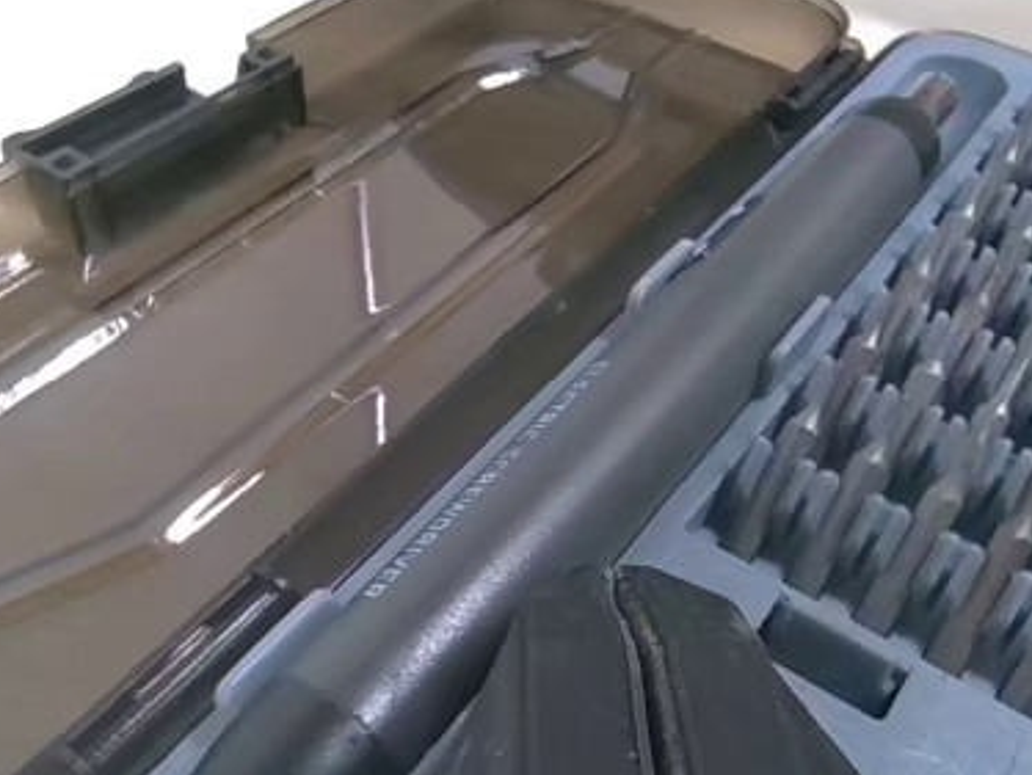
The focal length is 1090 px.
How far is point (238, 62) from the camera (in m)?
0.186
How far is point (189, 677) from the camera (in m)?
0.109
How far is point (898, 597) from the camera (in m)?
0.112
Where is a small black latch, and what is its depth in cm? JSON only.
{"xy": [117, 161], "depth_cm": 17.3}
